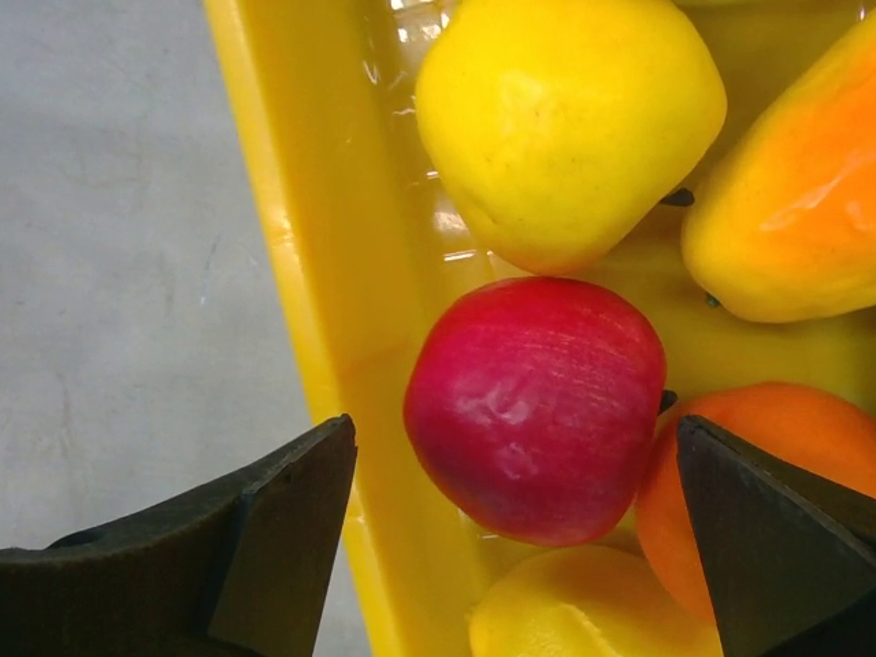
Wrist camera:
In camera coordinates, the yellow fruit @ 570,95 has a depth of 12.3 centimeters.
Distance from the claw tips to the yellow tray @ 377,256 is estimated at 8.4 centimeters.
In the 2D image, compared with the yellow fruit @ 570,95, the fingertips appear lower.
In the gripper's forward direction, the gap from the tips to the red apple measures 0.7 centimeters.
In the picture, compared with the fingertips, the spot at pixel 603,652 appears lower.
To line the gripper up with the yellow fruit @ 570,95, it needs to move 1.2 centimeters to the right.
